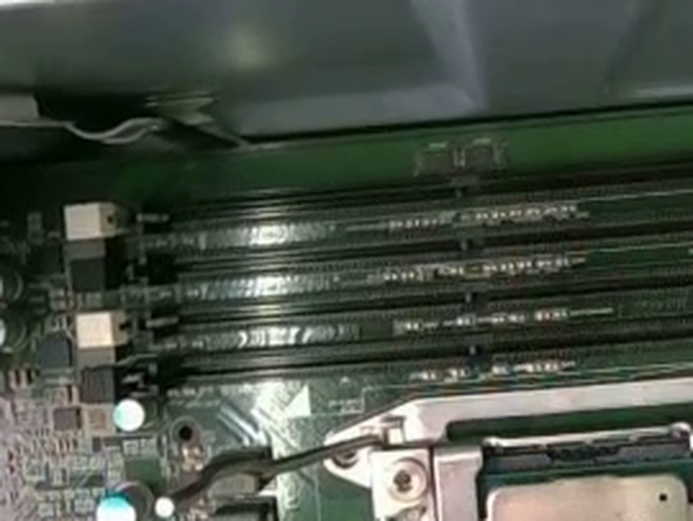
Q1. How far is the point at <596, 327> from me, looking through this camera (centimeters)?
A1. 19.4 cm.

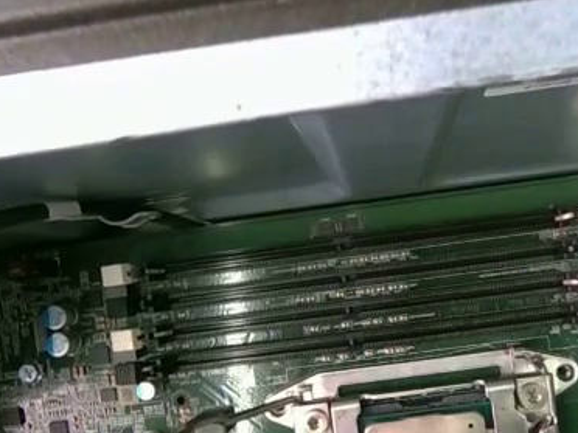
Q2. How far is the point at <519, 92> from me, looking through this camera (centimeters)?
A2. 9.6 cm.

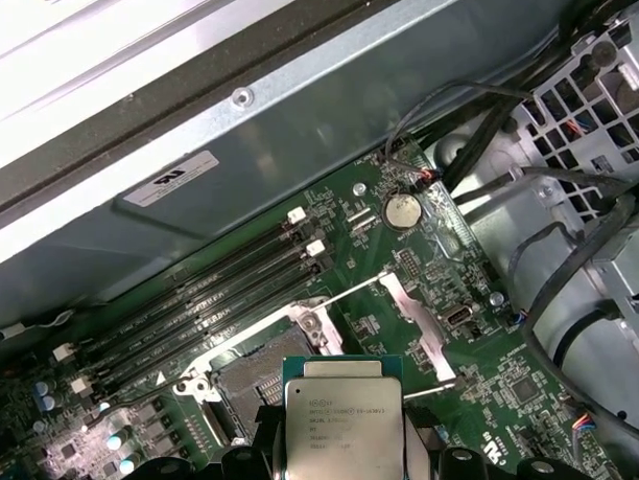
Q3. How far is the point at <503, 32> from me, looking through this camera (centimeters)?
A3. 17.8 cm.

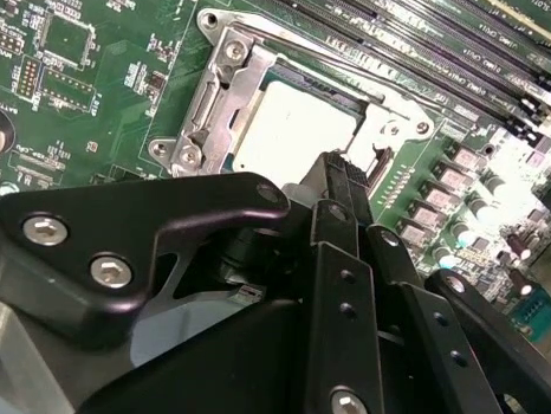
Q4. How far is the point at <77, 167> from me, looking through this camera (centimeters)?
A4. 20.1 cm.

